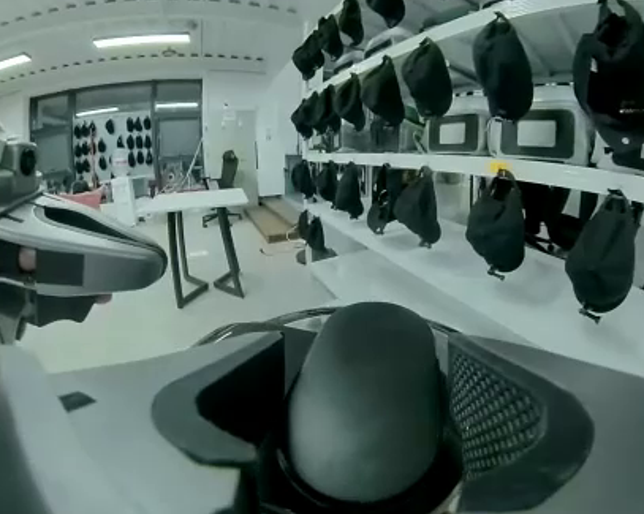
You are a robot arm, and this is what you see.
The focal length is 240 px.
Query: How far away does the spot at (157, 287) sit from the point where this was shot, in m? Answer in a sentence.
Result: The distance between the lens and the spot at (157, 287) is 1.962 meters.
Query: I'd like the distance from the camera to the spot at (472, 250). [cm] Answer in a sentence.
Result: The z-distance from the camera to the spot at (472, 250) is 89.2 centimeters.
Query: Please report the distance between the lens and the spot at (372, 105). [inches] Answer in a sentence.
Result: From the lens, the spot at (372, 105) is about 28.3 inches away.
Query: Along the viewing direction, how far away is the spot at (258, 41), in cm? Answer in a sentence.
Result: The range from the camera to the spot at (258, 41) is 280.9 centimeters.
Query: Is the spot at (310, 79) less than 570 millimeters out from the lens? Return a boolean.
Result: False
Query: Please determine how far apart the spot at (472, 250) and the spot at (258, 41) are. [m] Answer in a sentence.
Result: The vector from the spot at (472, 250) to the spot at (258, 41) has a length of 4.160 meters.
